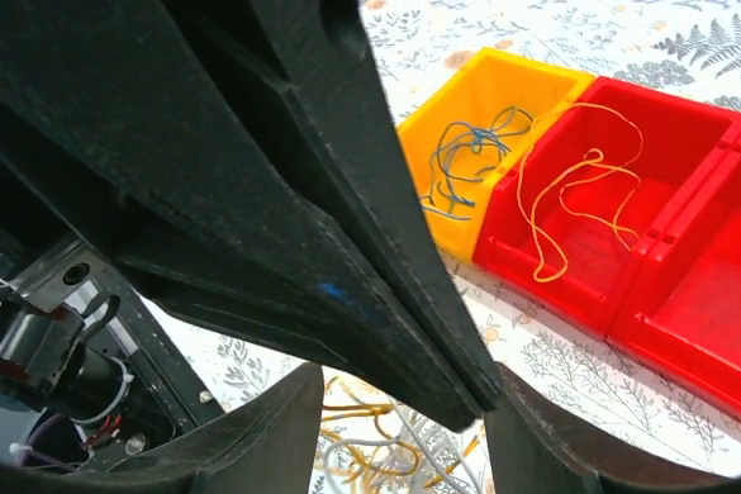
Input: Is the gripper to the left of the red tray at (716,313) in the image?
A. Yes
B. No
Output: A.
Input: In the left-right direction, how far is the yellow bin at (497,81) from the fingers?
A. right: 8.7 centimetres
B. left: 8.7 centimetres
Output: A.
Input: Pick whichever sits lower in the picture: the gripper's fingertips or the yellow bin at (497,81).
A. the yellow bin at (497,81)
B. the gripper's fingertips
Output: B.
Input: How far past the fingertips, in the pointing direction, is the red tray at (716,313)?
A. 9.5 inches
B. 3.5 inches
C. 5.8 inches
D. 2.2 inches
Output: C.
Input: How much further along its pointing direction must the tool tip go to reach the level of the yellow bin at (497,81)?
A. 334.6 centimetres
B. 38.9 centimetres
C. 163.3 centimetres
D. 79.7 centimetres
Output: B.
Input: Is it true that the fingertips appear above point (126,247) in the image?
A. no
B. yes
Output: A.
